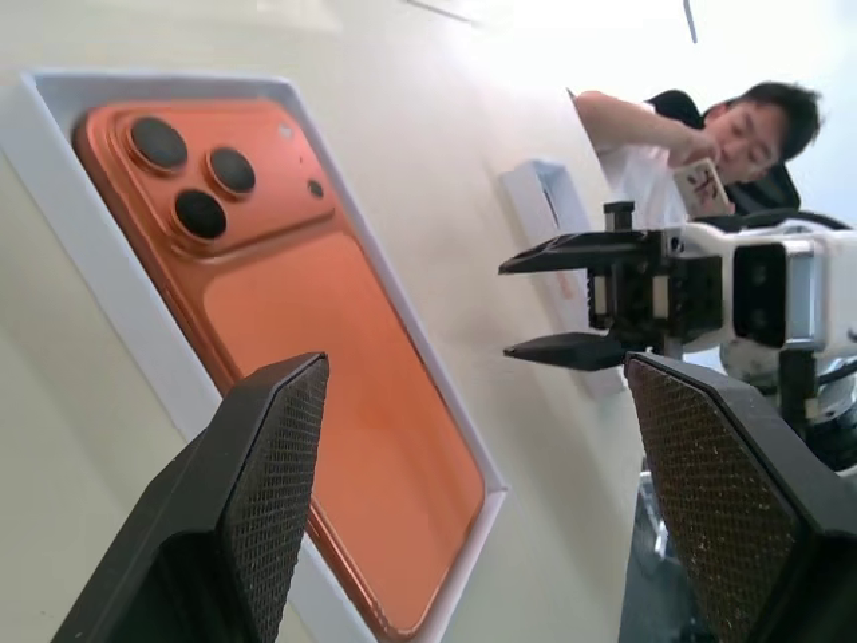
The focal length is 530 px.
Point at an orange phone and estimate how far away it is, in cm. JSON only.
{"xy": [218, 193], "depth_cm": 16.8}
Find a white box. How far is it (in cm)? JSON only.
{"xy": [40, 110], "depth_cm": 13.5}
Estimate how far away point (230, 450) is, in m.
0.066
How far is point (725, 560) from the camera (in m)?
0.069
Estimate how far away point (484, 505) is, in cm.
24.9
